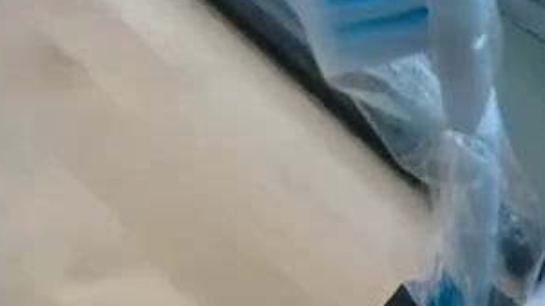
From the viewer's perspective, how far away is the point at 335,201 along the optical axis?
1.123 feet

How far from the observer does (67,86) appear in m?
0.363

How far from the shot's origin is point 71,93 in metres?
0.360

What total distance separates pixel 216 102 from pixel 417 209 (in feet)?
0.466

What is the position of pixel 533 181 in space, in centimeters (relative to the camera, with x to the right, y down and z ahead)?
(83.1, 8.9, 175.5)

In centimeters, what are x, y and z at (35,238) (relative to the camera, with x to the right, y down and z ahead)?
(-10.6, 4.0, 28.9)

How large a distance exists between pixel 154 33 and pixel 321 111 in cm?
12.2

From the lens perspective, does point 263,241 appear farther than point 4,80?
No

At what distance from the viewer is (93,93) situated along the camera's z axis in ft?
1.196

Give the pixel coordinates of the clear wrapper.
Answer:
[457,267]

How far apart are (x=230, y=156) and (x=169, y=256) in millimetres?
78

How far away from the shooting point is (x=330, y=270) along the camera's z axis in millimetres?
307

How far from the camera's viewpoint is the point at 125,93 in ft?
1.215

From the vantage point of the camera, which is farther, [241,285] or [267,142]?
[267,142]

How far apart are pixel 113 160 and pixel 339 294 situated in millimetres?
139

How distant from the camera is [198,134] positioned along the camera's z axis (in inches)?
14.13

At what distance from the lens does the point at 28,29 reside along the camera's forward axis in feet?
1.283

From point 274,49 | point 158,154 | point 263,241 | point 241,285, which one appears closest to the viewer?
point 241,285
